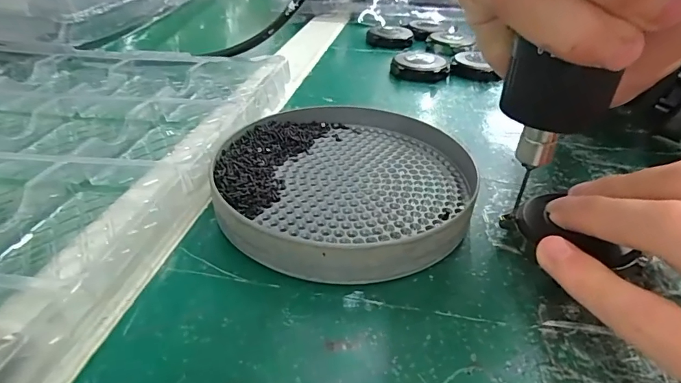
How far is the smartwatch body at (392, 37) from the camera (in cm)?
40.9
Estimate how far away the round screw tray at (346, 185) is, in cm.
19.2
